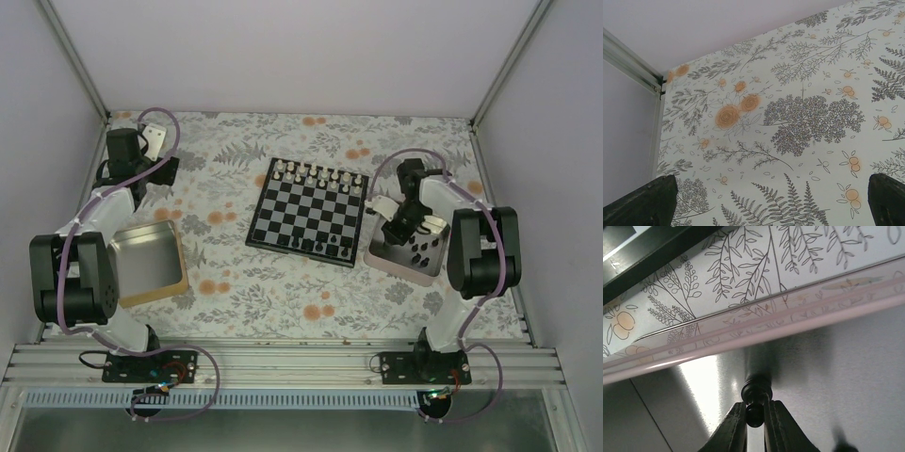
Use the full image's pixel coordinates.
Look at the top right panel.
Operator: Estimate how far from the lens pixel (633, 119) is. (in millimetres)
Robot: Close to 386 millimetres.
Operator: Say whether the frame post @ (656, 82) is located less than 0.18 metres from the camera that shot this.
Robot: nope
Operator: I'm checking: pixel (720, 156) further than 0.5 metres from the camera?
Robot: nope
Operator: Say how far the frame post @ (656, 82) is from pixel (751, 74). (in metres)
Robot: Estimated: 0.226 metres.
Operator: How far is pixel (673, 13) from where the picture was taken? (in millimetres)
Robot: It's 344 millimetres away.
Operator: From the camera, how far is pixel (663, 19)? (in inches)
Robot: Pixel (663, 19) sits about 13.8 inches away.
